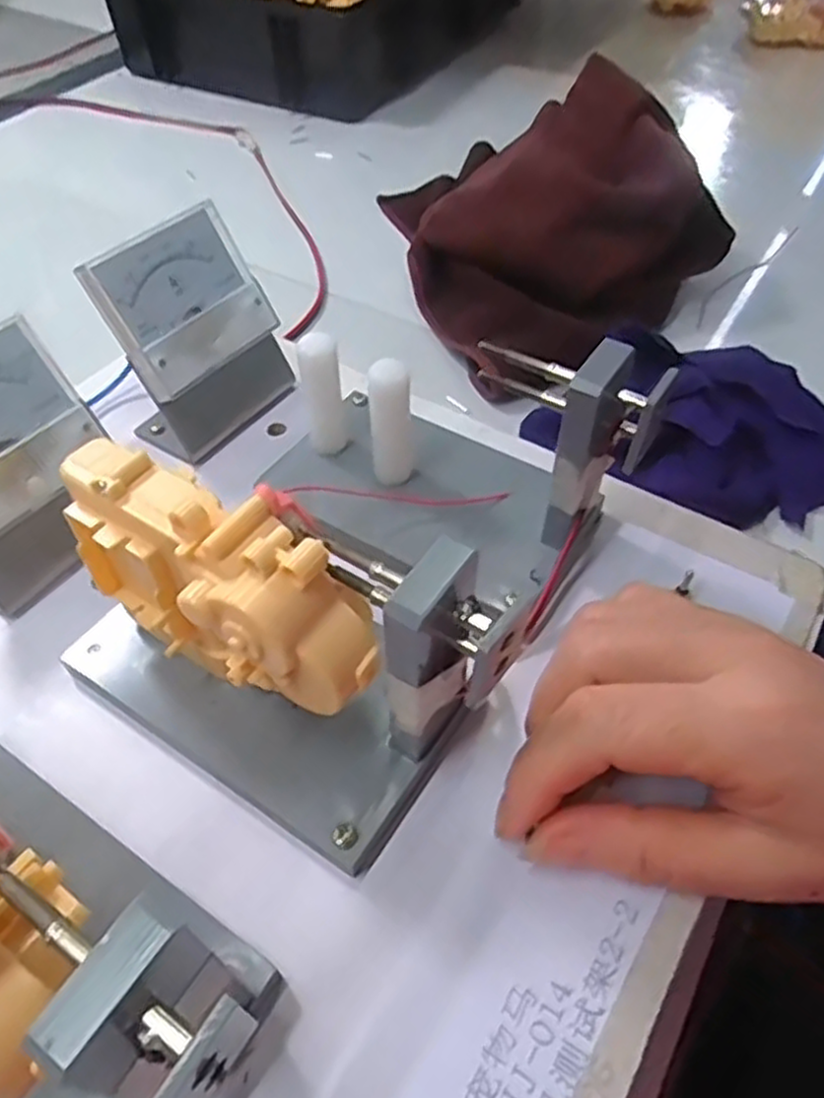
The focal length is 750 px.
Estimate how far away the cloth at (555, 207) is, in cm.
50.3
